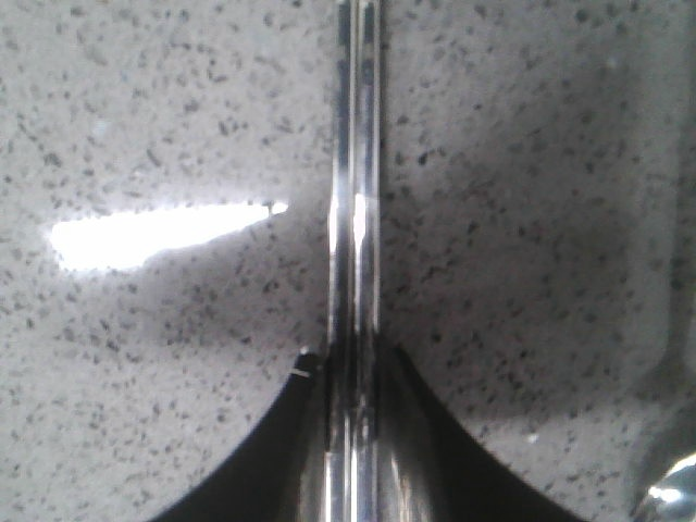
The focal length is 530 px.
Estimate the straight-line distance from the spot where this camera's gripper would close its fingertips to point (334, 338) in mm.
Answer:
14

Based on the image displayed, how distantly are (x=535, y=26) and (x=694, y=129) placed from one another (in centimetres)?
3.8

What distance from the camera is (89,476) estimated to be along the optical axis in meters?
0.136

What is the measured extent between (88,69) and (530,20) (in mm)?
86

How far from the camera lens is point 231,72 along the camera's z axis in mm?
106

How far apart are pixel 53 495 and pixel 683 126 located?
169mm

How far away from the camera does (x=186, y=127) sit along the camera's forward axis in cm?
10.9

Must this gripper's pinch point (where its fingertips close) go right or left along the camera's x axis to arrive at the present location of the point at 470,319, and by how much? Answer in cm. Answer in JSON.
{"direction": "right", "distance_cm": 2.5}

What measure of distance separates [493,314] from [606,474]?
0.172ft

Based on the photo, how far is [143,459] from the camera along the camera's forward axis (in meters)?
0.134

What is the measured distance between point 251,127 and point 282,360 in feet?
0.175

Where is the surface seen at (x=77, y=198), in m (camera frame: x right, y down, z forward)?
(-0.057, -0.011, 0.114)

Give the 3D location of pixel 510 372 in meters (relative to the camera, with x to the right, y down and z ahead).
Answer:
(0.038, 0.029, 0.125)

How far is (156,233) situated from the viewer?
116 millimetres

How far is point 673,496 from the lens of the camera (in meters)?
0.134

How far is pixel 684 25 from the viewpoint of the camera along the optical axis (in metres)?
0.101

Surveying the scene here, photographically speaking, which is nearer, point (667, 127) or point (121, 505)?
point (667, 127)

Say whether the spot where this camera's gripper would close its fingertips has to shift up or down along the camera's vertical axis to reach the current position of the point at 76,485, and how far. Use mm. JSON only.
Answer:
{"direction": "down", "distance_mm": 28}

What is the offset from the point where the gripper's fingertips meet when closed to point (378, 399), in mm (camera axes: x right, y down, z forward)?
(5, 3, 7)

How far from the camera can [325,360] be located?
12.3cm

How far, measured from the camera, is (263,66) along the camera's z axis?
0.345 ft

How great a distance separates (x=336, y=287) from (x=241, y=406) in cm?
3.9

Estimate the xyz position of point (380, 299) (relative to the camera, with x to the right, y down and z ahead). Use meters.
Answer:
(0.008, 0.011, 0.119)

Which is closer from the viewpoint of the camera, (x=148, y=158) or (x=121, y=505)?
(x=148, y=158)
